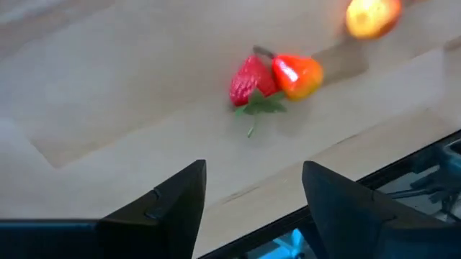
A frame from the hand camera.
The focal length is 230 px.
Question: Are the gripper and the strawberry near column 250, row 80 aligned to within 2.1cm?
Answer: No.

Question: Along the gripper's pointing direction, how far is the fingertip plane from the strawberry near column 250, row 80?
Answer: Approximately 49mm.

